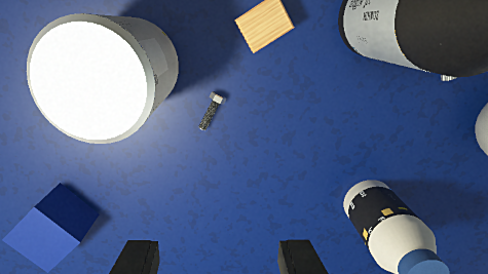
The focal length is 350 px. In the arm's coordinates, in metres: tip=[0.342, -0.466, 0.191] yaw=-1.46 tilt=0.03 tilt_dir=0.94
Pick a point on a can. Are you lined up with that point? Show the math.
Can: pixel (101, 74)
Spot straight below the gripper: (224, 112)
Gap right in the image ≈ -0.069 m
Gap up in the image ≈ 0.047 m
Image right, in the arm's axes = (cos(yaw), sin(yaw)) = (cos(-1.46), sin(-1.46)) = (0.111, -0.994)
Image up, in the arm's axes = (-sin(yaw), cos(yaw)) = (0.994, 0.111)
Move = gap right × image right + gap up × image up = -0.069 × (0.111, -0.994) + 0.047 × (0.994, 0.111) = (0.039, 0.074) m
New position = tip + move = (0.342, -0.466) + (0.039, 0.074) = (0.381, -0.392) m
Distance to move = √(0.039² + 0.074²) = 0.084 m
Lined up (within 0.02 m)? 0.084 ≥ 0.02, so no
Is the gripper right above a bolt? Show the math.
Bolt: pixel (212, 109)
Spot straight below the gripper: (224, 112)
Gap right in the image ≈ -0.011 m
Gap up in the image ≈ 0.005 m
Image right, in the arm's axes = (cos(yaw), sin(yaw)) = (cos(-1.46), sin(-1.46)) = (0.111, -0.994)
Image up, in the arm's axes = (-sin(yaw), cos(yaw)) = (0.994, 0.111)
Move = gap right × image right + gap up × image up = -0.011 × (0.111, -0.994) + 0.005 × (0.994, 0.111) = (0.004, 0.011) m
New position = tip + move = (0.342, -0.466) + (0.004, 0.011) = (0.346, -0.455) m
Distance to move = √(0.004² + 0.011²) = 0.012 m
Lined up (within 0.02 m)? 0.012 < 0.02, so yes
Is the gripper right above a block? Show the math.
Block: pixel (264, 23)
Spot straight below the gripper: (224, 112)
Gap right in the image ≈ 0.029 m
Gap up in the image ≈ 0.074 m
Image right, in the arm's axes = (cos(yaw), sin(yaw)) = (cos(-1.46), sin(-1.46)) = (0.111, -0.994)
Image up, in the arm's axes = (-sin(yaw), cos(yaw)) = (0.994, 0.111)
Move = gap right × image right + gap up × image up = 0.029 × (0.111, -0.994) + 0.074 × (0.994, 0.111) = (0.077, -0.021) m
New position = tip + move = (0.342, -0.466) + (0.077, -0.021) = (0.419, -0.487) m
Distance to move = √(0.077² + (-0.021)²) = 0.080 m
Lined up (within 0.02 m)? 0.080 ≥ 0.02, so no
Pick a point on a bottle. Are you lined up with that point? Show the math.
Bottle: pixel (419, 21)
Spot straight below the gripper: (224, 112)
Gap right in the image ≈ 0.095 m
Gap up in the image ≈ 0.075 m
Image right, in the arm's axes = (cos(yaw), sin(yaw)) = (cos(-1.46), sin(-1.46)) = (0.111, -0.994)
Image up, in the arm's axes = (-sin(yaw), cos(yaw)) = (0.994, 0.111)
Move = gap right × image right + gap up × image up = 0.095 × (0.111, -0.994) + 0.075 × (0.994, 0.111) = (0.085, -0.086) m
New position = tip + move = (0.342, -0.466) + (0.085, -0.086) = (0.427, -0.552) m
Distance to move = √(0.085² + (-0.086)²) = 0.121 m
Lined up (within 0.02 m)? 0.121 ≥ 0.02, so no
